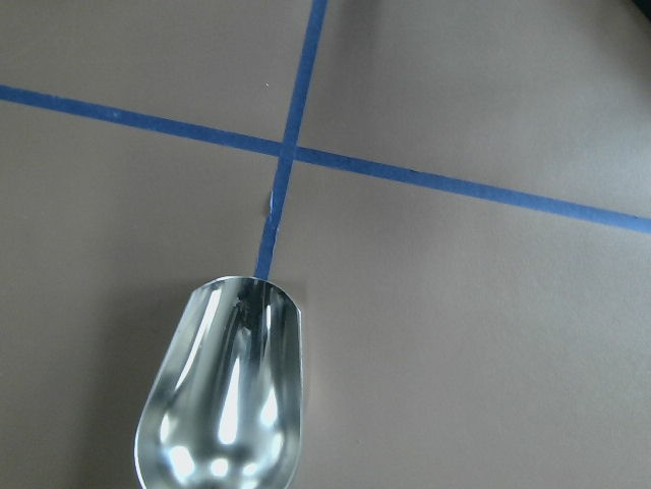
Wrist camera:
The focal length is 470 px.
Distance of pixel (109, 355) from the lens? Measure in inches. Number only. 12.6
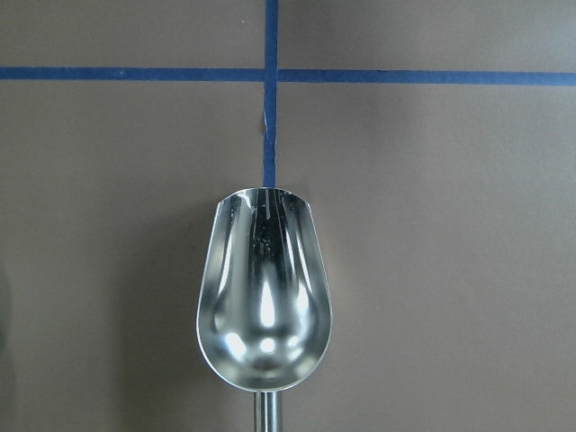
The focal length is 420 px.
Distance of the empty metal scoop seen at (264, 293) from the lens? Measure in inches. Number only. 12.3
